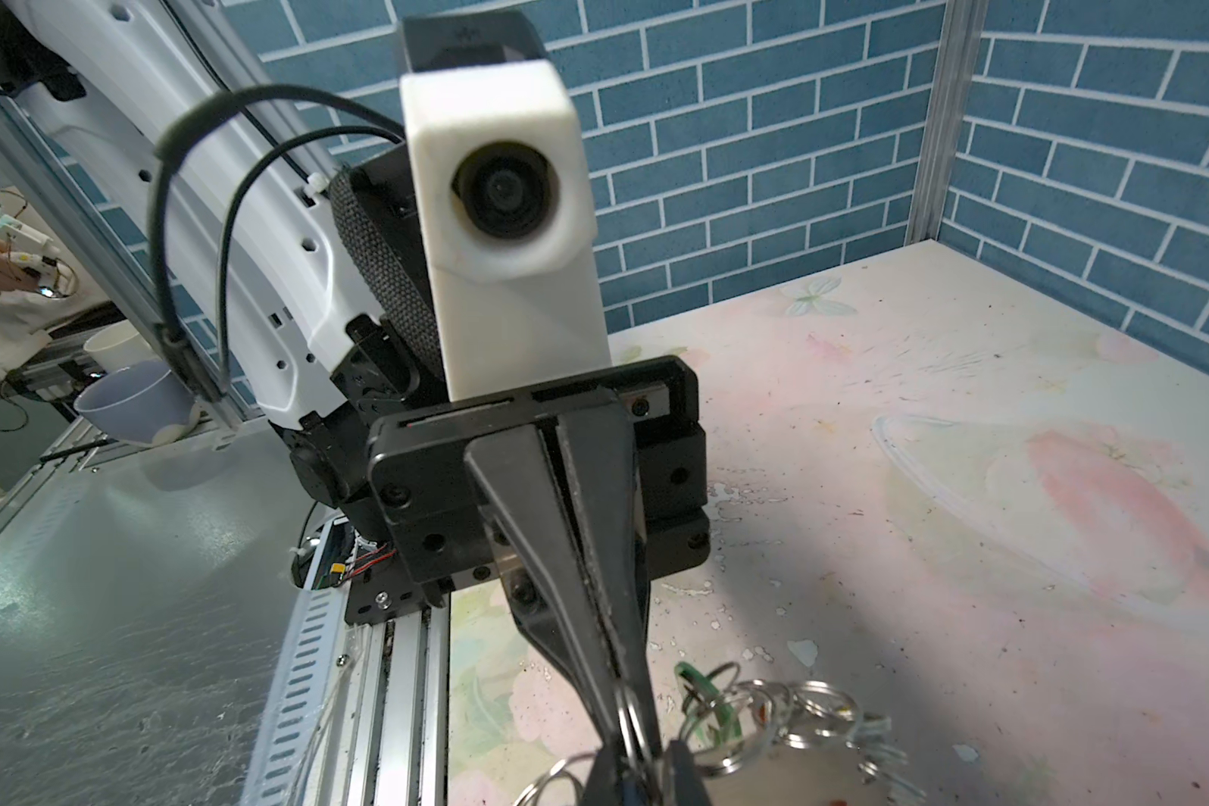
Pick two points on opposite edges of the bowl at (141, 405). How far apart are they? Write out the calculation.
True size ≈ 12.4 cm
Edges: (110, 374), (168, 442)
Size in the image = sqrt((168 - 110)^2 + (442 - 374)^2) = 89 px
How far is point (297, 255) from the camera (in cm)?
23.0
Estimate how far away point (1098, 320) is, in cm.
58.3
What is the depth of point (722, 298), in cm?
78.2
